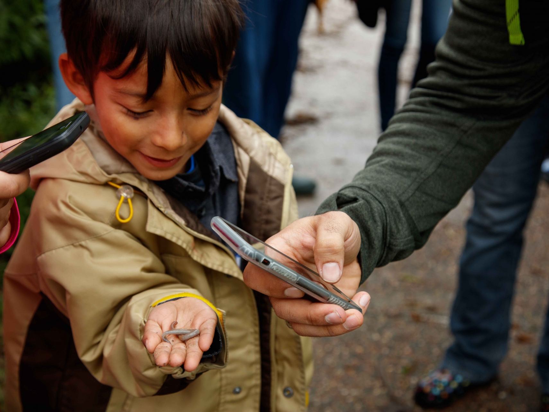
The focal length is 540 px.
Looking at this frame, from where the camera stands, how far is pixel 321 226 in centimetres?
133

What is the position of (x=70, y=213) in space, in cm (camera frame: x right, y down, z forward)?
(-53, 2, 141)

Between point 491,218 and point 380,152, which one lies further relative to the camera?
point 491,218

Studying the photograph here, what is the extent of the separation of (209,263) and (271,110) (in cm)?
238

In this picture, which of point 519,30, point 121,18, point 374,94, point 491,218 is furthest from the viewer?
point 374,94

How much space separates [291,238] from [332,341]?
5.94 feet

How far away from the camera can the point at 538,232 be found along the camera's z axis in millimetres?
4075

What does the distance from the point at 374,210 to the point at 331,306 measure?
1.27 feet

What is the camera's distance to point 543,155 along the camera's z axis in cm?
241

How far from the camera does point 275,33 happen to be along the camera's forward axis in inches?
138

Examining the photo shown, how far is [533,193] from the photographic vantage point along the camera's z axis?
2.46 m

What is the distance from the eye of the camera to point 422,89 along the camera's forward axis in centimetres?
182

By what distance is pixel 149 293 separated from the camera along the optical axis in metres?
1.42

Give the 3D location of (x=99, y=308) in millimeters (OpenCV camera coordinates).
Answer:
(-456, 267, 1406)

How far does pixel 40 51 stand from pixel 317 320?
3818mm

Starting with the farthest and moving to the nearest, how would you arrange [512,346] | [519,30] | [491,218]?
[512,346] > [491,218] > [519,30]

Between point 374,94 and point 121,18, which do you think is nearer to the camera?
point 121,18

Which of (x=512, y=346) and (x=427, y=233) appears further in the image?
(x=512, y=346)

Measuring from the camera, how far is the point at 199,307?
135 centimetres

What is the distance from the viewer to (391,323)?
3186 mm

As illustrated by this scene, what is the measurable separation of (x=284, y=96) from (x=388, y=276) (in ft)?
4.67

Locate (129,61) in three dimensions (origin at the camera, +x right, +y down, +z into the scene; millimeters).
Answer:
(-367, -365, 1364)

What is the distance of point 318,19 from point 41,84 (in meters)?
4.24
